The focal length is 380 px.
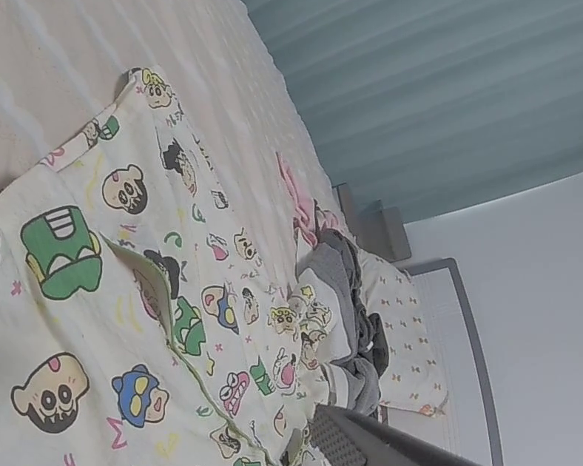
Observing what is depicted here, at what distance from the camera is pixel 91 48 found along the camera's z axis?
0.267 meters

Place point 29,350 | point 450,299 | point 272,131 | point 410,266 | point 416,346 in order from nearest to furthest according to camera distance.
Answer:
point 29,350, point 272,131, point 416,346, point 450,299, point 410,266

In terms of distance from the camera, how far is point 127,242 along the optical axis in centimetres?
24.8

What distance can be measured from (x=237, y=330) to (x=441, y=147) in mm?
1792

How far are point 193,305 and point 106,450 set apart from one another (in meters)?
0.150

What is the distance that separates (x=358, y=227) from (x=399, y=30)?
41.92 inches

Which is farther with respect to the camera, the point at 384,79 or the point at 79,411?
the point at 384,79

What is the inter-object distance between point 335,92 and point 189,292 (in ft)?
4.968

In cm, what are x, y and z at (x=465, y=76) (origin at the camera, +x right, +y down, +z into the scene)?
(77.9, -63.5, 163.5)

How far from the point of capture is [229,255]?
424 millimetres

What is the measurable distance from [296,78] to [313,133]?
11.65 inches

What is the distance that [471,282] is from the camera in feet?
6.286

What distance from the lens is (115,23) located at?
317 mm

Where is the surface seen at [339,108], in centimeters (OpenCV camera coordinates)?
(23.1, -53.5, 172.3)

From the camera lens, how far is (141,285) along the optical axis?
0.242 meters

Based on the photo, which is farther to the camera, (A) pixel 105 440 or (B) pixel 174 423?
(B) pixel 174 423

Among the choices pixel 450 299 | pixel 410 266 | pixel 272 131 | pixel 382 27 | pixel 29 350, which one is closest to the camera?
pixel 29 350

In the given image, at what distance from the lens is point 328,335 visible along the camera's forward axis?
672mm

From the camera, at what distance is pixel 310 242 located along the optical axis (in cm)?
79.6

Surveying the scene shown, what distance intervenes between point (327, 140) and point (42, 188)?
1.776 m

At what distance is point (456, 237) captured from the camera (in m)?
2.121

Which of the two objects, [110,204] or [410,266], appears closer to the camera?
[110,204]

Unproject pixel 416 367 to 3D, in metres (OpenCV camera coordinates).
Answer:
(0.509, 0.506, 1.533)
